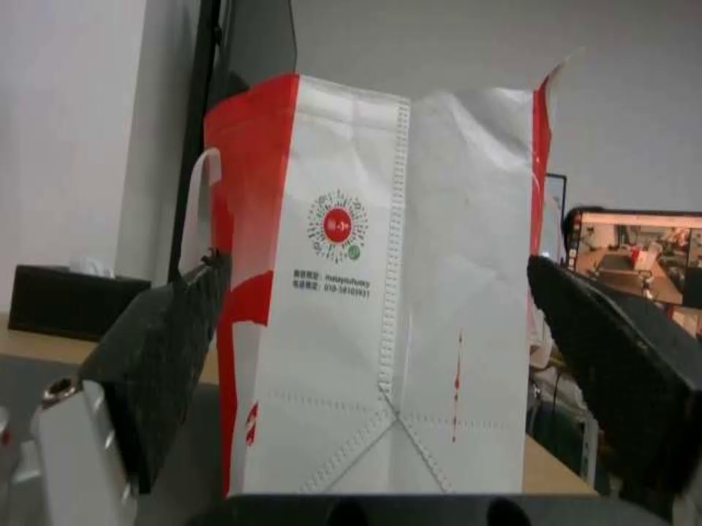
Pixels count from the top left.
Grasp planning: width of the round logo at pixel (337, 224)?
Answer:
4.6 cm
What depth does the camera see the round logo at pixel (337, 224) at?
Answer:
27.6 cm
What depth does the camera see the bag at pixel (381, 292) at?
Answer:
26.7 cm
